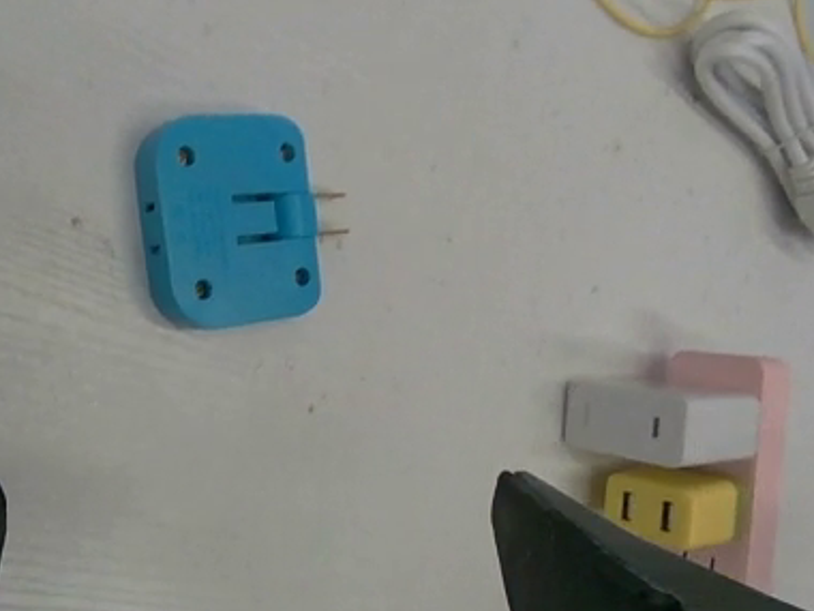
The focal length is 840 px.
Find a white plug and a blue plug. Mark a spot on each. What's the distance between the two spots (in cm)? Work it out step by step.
White plug: at (660, 425), depth ≈ 31.7 cm
Blue plug: at (228, 204), depth ≈ 25.2 cm
Difference in the image plane ≈ 17.5 cm
Depth difference = 31.7 - 25.2 = 6.5 cm
Total distance = √(difference in the image plane² + depth difference²) = √(17.5² + 6.5²) = 18.7 cm
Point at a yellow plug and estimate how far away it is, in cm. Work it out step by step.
Position in the image: (684, 511)
Opposite edges: (604, 504), (738, 515)
Size in the image = √((738 - 604)² + (515 - 504)²) = 134 px
True size ≈ 5.2 cm
Distance from the camera = focal length × true size / size in the image = 840 × 5.2 / 134 = 32.6 cm
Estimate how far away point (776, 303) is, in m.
0.454
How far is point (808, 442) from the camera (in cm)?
47.5
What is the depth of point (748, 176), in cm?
43.7
